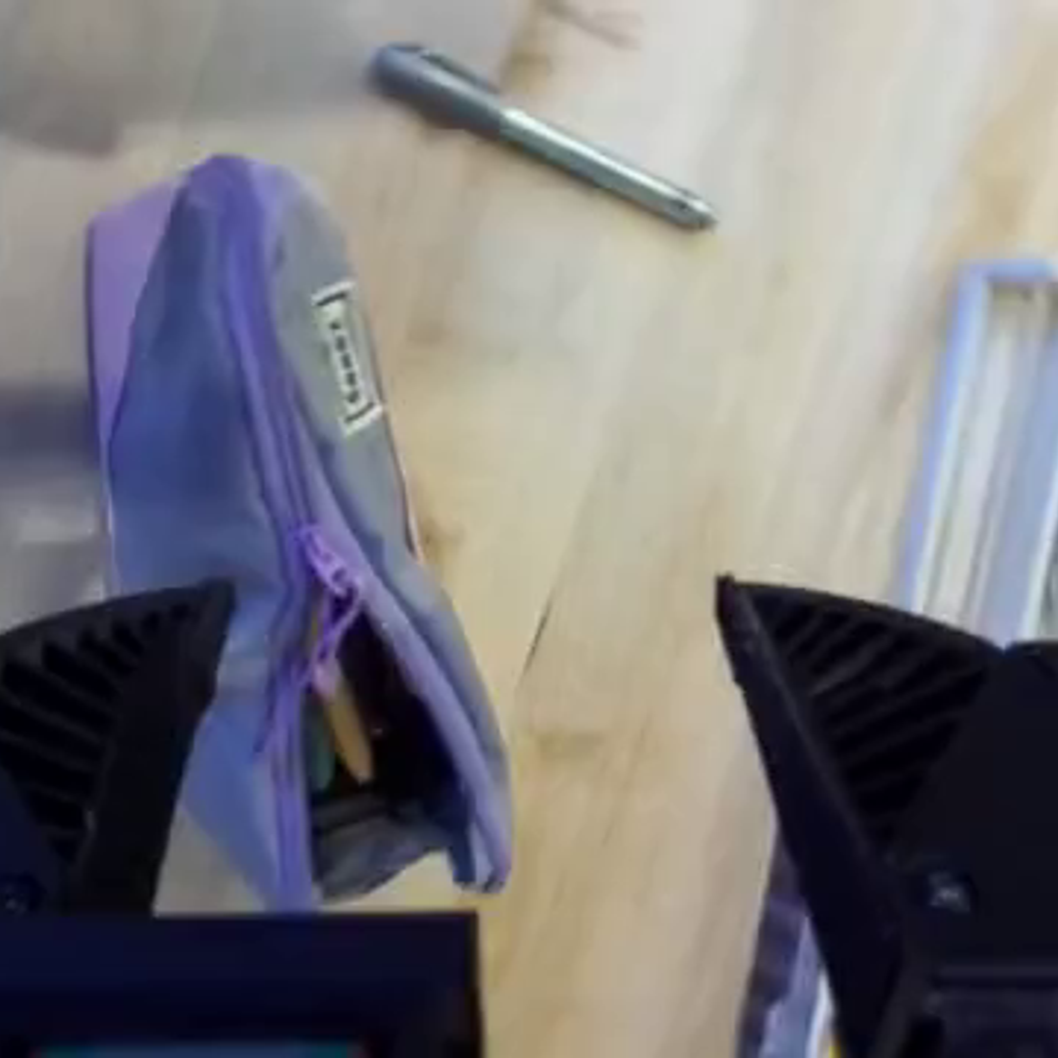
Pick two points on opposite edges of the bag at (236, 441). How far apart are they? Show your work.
Actual span ~ 21.8 cm
Edge pixels: (157, 189), (378, 886)
Span in the image = sqrt((378 - 157)**2 + (886 - 189)**2) = 731 px
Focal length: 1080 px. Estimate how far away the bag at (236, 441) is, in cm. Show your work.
Distance from the camera = focal length * actual span / span in the image = 1080 * 21.8 / 731 = 32.2 cm
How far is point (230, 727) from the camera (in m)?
0.285
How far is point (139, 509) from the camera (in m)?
0.300
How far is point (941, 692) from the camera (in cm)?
14.3
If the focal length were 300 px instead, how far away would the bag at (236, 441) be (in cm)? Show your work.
Distance from the camera = focal length * actual span / span in the image = 300 * 21.8 / 731 = 8.9 cm
